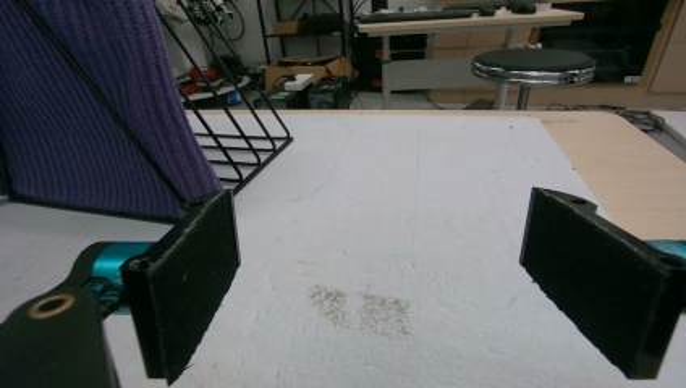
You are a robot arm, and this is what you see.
**Question:** Camera-to-beanie at pixel [80, 104] range?
**Answer:** The beanie at pixel [80, 104] sits about 22.5 cm away.

**Question:** In this picture, how far from the camera is the spot at [280, 57]?
**Answer:** I'd say 327.9 cm.

**Question:** Give me the difference in range between the spot at [649, 88] and the spot at [254, 320], the first being farther.
**Answer:** About 191.1 cm further away.

**Question:** What's the range from the camera to the spot at [631, 73]?
**Answer:** The camera is 210.6 cm from the spot at [631, 73].

**Question:** Would you say the spot at [308, 353] or the spot at [94, 337] is farther from the camera?
**Answer:** Probably the spot at [308, 353].

**Question:** how far apart the beanie at pixel [80, 104] and the spot at [280, 57]
**Answer:** The distance is about 331.2 cm.

**Question:** Where along the depth axis is the spot at [478, 104], counting from the camera?
**Answer:** Close to 227.0 cm.

